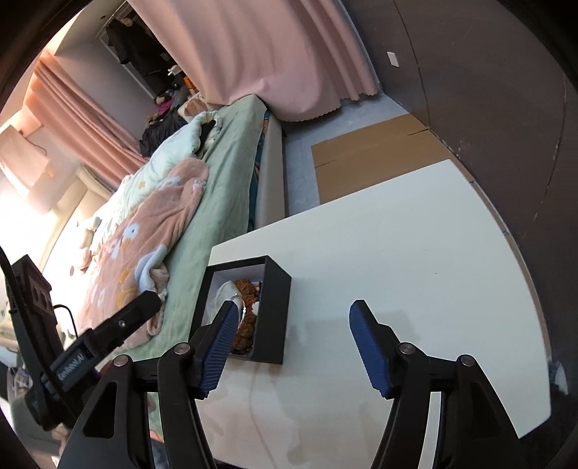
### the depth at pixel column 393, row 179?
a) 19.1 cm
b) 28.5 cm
b) 28.5 cm

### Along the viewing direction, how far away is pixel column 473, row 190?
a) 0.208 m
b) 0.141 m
a) 0.208 m

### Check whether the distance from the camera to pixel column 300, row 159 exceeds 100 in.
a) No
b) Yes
a) No

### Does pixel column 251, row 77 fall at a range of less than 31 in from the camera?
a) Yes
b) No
b) No

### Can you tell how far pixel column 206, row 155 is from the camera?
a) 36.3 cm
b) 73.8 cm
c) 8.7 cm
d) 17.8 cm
b) 73.8 cm

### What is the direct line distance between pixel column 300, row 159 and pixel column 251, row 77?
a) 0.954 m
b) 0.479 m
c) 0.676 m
c) 0.676 m

